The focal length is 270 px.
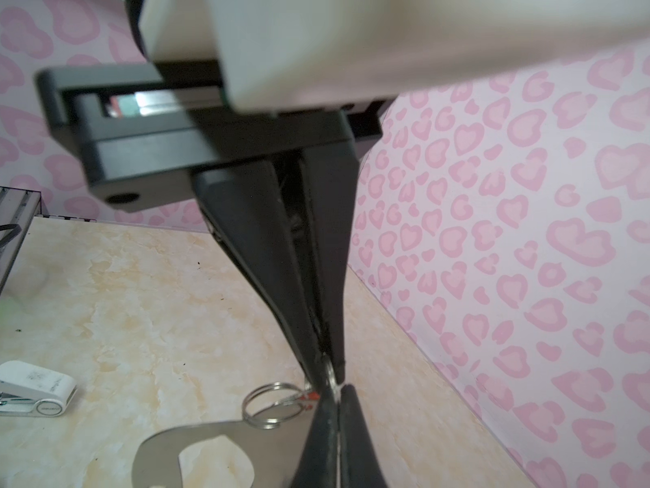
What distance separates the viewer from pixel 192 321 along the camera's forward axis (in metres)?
0.468

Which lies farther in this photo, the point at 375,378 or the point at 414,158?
the point at 414,158

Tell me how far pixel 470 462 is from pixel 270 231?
57.2 centimetres

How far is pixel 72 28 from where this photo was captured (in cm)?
49.5

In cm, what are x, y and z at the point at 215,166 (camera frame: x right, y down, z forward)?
(-2.9, -1.9, 7.4)

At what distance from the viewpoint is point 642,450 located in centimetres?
39.1

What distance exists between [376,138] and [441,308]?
0.635 meters

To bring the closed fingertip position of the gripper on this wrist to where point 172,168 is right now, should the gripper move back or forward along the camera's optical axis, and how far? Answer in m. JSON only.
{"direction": "back", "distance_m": 0.026}

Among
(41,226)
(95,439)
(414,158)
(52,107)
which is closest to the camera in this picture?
(52,107)

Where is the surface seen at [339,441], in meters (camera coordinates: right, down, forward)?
(0.004, 0.049, 0.072)

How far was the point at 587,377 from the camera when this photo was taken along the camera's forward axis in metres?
0.446

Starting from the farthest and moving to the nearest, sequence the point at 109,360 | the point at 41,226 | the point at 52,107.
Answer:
the point at 41,226
the point at 109,360
the point at 52,107

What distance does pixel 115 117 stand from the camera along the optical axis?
67mm

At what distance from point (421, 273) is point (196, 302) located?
1.739 ft

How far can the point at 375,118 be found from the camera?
112 millimetres

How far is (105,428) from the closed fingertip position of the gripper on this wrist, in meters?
0.352

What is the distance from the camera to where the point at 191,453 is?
31.7 centimetres

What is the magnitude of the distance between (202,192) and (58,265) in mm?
559

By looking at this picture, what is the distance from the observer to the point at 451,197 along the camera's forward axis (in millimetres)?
666

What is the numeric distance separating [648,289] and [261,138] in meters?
0.623

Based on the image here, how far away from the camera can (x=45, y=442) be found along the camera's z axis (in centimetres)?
28.1

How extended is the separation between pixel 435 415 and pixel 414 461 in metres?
0.120

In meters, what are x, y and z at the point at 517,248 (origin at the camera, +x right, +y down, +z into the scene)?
(0.399, 0.008, 0.546)

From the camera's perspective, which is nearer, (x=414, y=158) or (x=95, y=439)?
(x=95, y=439)

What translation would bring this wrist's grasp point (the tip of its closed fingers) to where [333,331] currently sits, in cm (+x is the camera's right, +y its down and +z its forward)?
(0.0, -2.2, 0.0)

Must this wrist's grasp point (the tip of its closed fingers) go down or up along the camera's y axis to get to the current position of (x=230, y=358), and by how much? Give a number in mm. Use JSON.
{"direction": "down", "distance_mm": 119}

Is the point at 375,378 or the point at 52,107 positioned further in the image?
the point at 375,378
